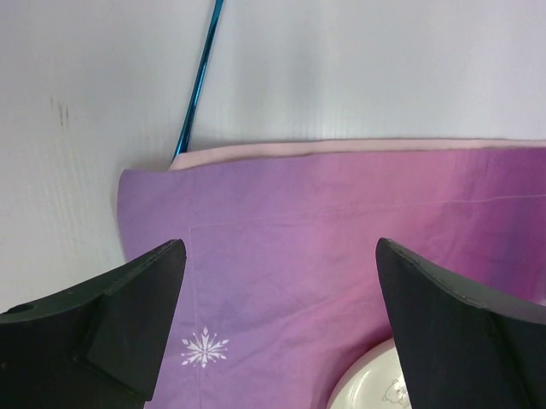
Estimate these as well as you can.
### Rotate the picture 90 degrees anticlockwise: which edge, bottom or top, is the cream plate at [372, 383] now closer to?
top

### If someone wants the gripper to back off from the blue fork at [182, 144], which way, left or right, should they move it in the camera's view?
right

